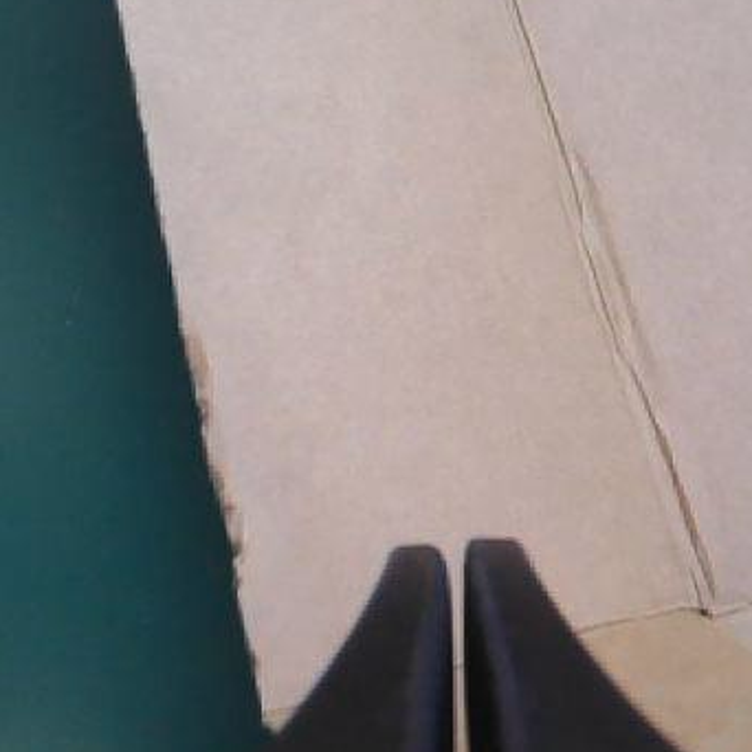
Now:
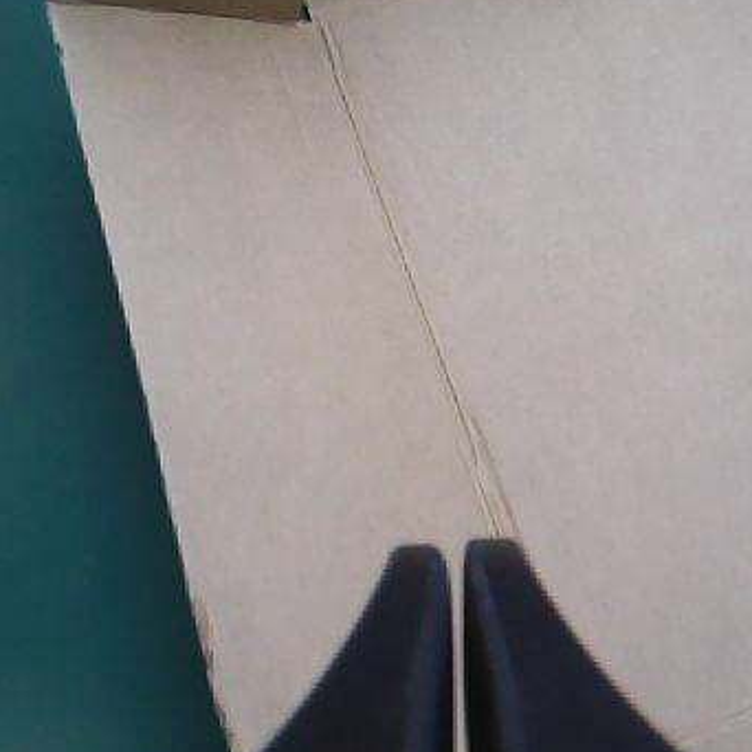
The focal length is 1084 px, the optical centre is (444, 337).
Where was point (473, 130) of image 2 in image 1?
out of view
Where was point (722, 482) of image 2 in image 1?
out of view
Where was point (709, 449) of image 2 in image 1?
out of view
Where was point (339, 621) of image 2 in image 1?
[388, 381]
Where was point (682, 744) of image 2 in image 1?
out of view
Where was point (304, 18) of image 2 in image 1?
out of view
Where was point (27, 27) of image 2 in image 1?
out of view
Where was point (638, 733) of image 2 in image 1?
on the gripper
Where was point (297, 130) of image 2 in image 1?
out of view
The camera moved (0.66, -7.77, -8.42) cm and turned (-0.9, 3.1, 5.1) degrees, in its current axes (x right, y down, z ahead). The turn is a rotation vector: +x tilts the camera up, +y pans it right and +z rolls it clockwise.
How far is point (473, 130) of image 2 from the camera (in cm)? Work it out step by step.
Same point in image 1: out of view, so can't triangulate
Estimated depth ≈ 39.9 cm
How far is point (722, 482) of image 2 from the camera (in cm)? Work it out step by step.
Same point in image 1: out of view, so can't triangulate
Estimated depth ≈ 34.8 cm
